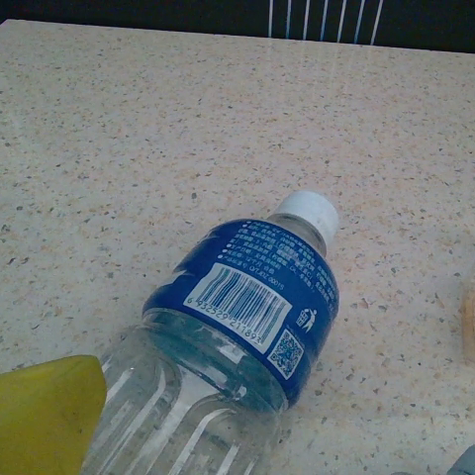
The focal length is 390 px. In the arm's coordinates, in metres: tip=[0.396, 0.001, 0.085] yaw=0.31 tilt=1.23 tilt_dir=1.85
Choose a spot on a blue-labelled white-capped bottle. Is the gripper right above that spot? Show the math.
Blue-labelled white-capped bottle: at (204, 378)
Spot straight below the gripper: (274, 454)
Gap right in the image ≈ -0.024 m
Gap up in the image ≈ 0.009 m
Image right, in the arm's axes = (cos(yaw), sin(yaw)) = (cos(0.31), sin(0.31)) = (0.952, 0.305)
Image up, in the arm's axes = (-sin(yaw), cos(yaw)) = (-0.305, 0.952)
Move = gap right × image right + gap up × image up = -0.024 × (0.952, 0.305) + 0.009 × (-0.305, 0.952) = (-0.026, 0.001) m
New position = tip + move = (0.396, 0.001) + (-0.026, 0.001) = (0.370, 0.002) m
Length of the move = √((-0.026)² + 0.001²) = 0.026 m
Lined up (within 0.02 m)? 0.026 ≥ 0.02, so no
